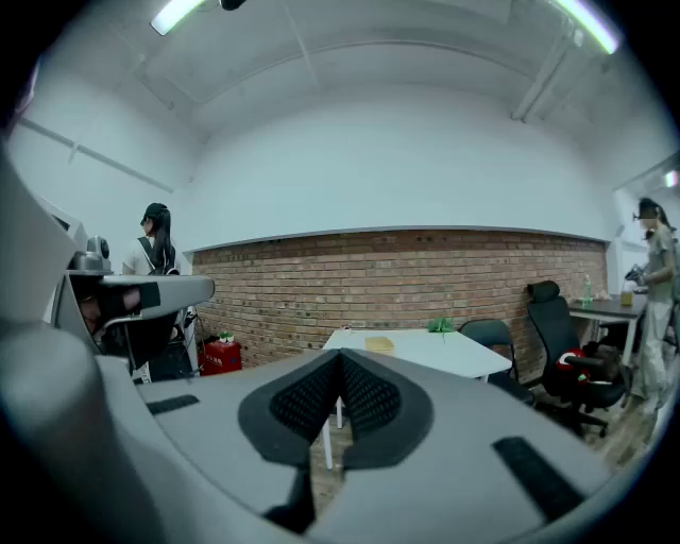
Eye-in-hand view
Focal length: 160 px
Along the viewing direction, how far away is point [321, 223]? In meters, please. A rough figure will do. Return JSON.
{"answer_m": 1.00}
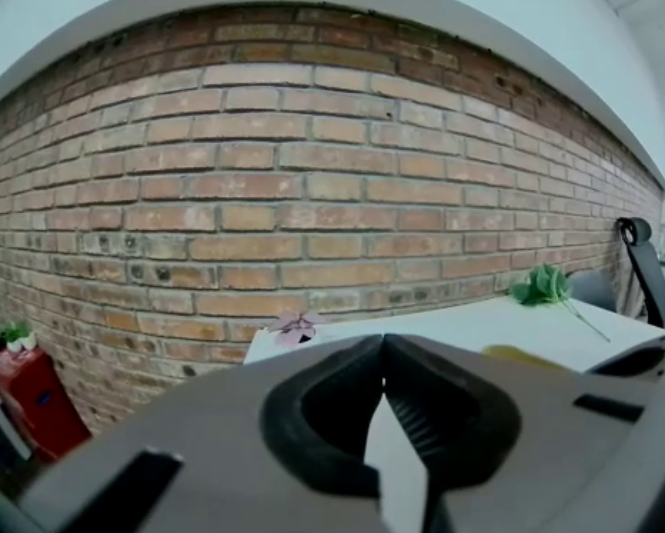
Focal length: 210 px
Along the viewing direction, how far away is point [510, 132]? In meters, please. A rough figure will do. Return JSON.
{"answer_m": 0.37}
